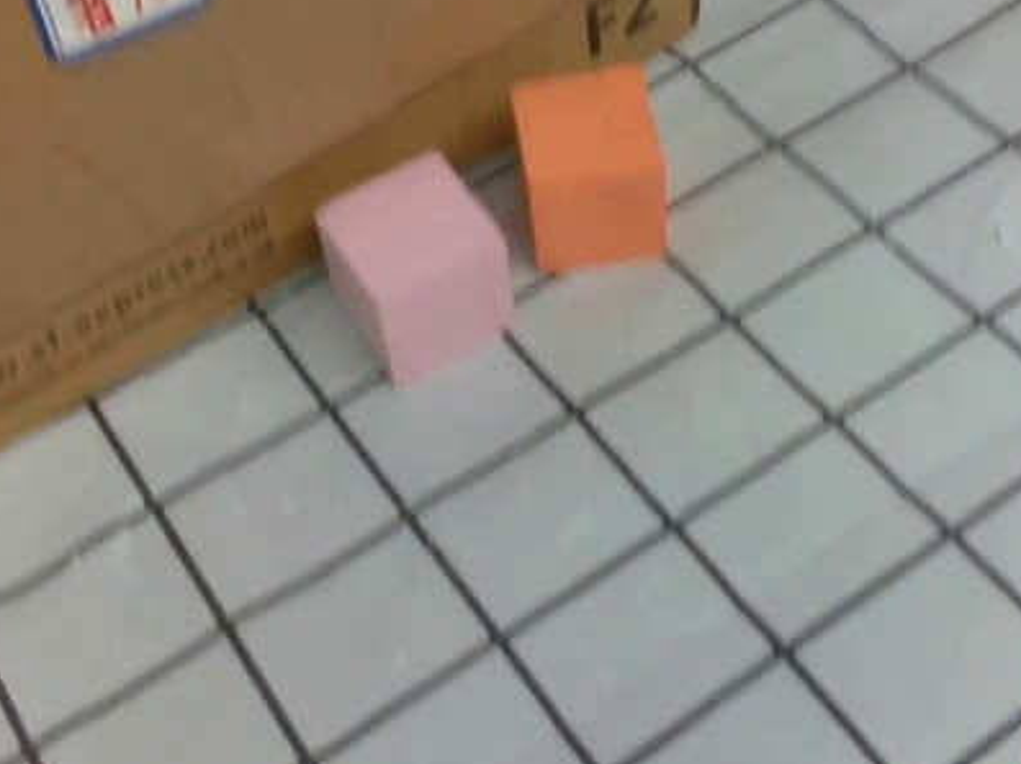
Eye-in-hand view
<question>Grasp planning: width of the pink cube at [415, 250]?
A. 0.011 metres B. 0.005 metres C. 0.044 metres D. 0.022 metres</question>
<answer>C</answer>
<question>What's the z-distance of the pink cube at [415, 250] from the camera?
A. 0.156 metres B. 0.242 metres C. 0.101 metres D. 0.374 metres</question>
<answer>D</answer>
